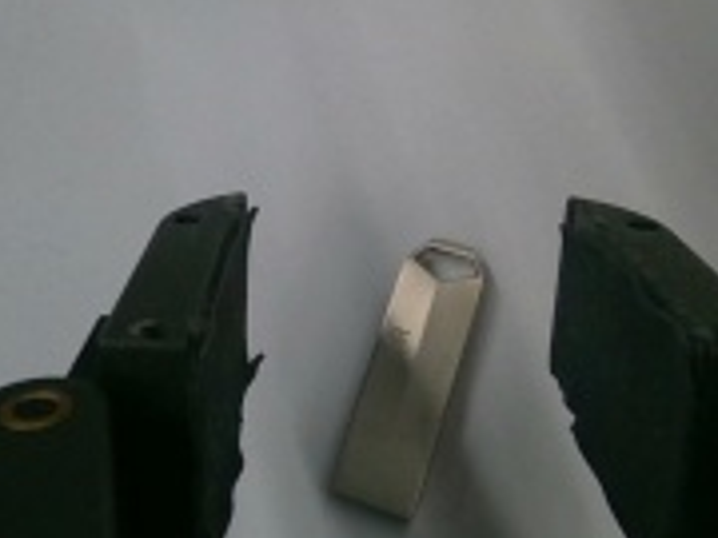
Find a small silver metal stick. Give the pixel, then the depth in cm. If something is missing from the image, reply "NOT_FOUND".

(408, 380), 12.5cm

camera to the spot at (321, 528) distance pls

About 12.4cm

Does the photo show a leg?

No

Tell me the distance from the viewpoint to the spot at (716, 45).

About 13.9cm

